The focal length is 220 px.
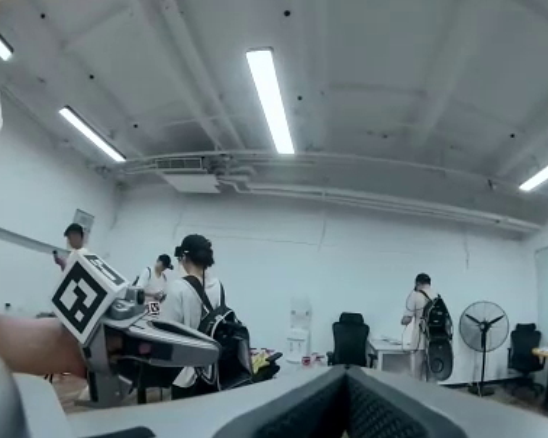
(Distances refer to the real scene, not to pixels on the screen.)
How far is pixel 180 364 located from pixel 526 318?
439.5 cm

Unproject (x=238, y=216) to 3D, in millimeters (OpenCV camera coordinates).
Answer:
(-581, -40, 3761)

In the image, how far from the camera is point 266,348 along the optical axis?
2.774 meters

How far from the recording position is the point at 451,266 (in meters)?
2.508

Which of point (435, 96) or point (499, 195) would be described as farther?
point (499, 195)

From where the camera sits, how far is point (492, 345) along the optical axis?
1681mm

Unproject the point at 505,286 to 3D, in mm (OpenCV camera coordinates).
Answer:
(3521, 922, 2050)

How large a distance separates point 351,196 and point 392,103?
4.377 feet

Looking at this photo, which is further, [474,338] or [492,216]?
[492,216]

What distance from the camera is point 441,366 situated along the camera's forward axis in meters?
1.412

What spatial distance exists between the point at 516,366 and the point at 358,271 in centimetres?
284.0

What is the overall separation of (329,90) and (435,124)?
148.8 cm

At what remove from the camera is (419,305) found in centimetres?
188.6

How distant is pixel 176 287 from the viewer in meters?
1.020

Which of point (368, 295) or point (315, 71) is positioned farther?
point (368, 295)

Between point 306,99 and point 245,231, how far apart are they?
209.7cm

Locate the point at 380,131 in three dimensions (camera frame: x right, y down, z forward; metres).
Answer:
(1.451, -1.338, 2.899)

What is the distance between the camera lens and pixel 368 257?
2.934 metres

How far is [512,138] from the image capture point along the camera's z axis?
6.300 feet

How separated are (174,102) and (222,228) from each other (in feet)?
6.429

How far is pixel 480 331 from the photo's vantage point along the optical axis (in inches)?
72.84
